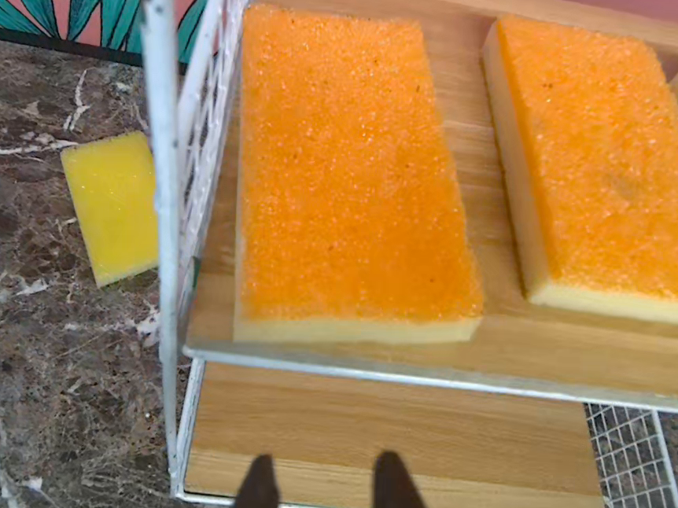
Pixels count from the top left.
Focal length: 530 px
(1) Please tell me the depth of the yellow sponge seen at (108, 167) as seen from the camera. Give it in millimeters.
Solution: 437 millimeters
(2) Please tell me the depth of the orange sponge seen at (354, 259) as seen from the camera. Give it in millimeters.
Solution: 150 millimeters
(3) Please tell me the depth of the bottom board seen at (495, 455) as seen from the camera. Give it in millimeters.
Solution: 378 millimeters
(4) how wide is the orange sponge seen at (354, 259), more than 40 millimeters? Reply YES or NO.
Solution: YES
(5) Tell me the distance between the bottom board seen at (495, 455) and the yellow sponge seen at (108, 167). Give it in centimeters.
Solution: 36.3 centimeters
